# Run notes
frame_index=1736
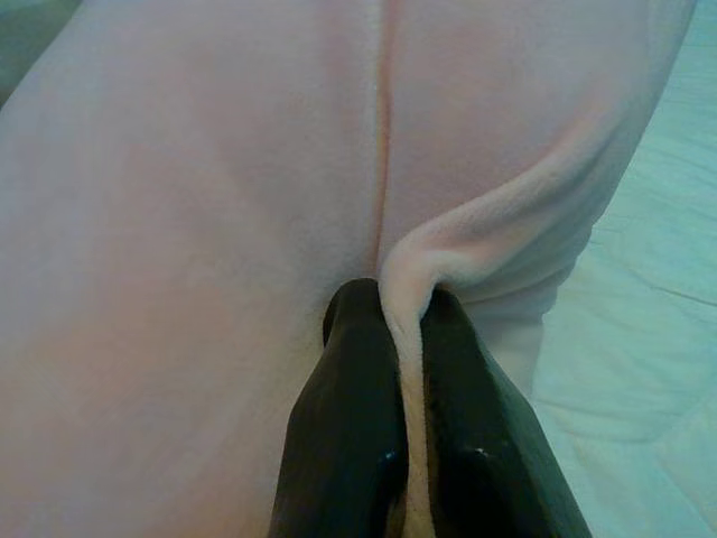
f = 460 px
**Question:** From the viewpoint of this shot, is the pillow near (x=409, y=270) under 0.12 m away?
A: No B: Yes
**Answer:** B

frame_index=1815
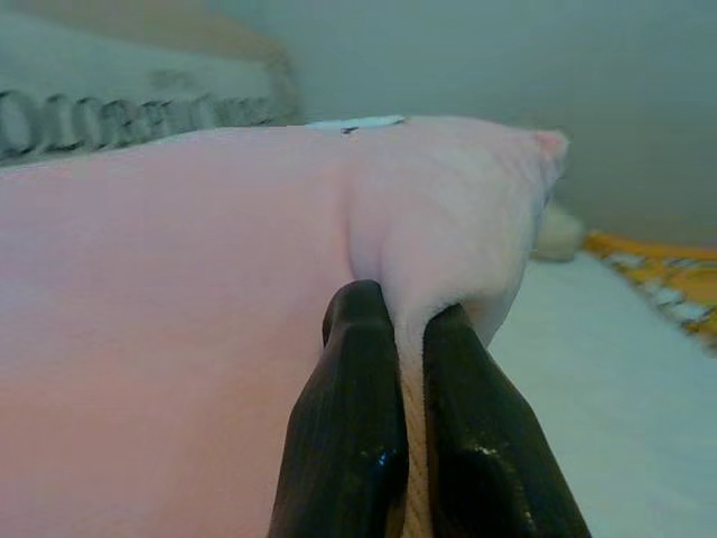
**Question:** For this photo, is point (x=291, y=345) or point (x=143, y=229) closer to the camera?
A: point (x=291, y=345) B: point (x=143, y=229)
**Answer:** A

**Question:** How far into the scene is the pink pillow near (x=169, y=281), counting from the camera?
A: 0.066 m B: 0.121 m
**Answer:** B

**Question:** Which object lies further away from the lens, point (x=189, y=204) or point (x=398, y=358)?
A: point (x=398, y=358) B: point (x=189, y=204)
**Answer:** B

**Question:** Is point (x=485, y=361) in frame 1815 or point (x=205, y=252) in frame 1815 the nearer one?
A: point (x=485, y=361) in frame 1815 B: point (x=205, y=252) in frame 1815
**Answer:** A

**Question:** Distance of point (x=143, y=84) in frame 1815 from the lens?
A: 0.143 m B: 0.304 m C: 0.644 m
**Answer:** C

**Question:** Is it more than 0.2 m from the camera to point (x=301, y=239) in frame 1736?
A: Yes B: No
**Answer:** B

